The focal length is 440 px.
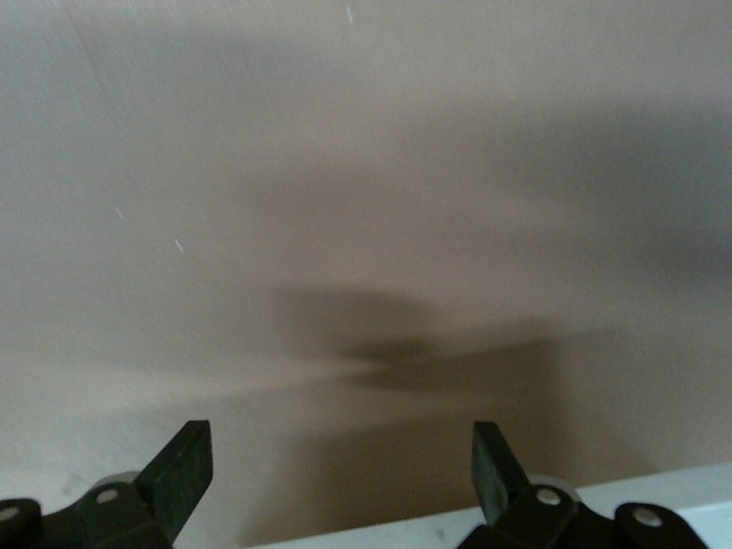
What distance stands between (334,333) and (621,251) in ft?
0.42

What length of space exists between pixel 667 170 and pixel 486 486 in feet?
0.44

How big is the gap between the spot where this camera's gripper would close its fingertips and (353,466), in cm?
8.9

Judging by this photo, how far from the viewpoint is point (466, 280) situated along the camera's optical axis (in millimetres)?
190

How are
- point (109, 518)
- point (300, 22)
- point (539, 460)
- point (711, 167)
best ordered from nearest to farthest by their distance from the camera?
1. point (109, 518)
2. point (300, 22)
3. point (711, 167)
4. point (539, 460)

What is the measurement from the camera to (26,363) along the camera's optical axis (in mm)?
210

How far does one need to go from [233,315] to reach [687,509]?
22.6 centimetres

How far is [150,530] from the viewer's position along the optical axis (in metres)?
0.09

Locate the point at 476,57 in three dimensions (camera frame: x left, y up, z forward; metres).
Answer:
(-0.036, 0.076, 0.150)

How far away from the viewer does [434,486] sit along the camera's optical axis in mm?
252

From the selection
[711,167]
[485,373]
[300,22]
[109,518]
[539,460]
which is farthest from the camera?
[539,460]

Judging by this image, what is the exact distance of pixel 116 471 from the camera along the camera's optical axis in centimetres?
24.5

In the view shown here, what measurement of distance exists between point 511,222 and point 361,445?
140 millimetres

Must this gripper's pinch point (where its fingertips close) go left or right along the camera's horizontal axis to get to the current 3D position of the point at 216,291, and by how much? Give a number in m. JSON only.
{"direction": "left", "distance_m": 0.056}

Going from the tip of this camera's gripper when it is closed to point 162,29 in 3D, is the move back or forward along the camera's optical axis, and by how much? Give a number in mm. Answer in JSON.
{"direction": "back", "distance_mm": 18}

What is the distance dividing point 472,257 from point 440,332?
39 millimetres

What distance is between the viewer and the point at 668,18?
0.475 ft

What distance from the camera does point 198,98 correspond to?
0.16m

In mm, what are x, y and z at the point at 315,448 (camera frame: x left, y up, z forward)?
(29, -91, 237)

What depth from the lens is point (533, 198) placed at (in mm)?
173

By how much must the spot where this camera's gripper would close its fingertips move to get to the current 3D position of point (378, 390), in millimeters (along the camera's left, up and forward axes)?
(-14, 7, 54)

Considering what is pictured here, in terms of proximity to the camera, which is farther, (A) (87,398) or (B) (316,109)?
(A) (87,398)

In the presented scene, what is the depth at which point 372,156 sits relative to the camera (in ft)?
0.54

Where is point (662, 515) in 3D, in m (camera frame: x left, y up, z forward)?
(-0.064, -0.051, 0.096)

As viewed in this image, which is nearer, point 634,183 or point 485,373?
point 634,183

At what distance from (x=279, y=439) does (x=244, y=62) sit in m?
0.18
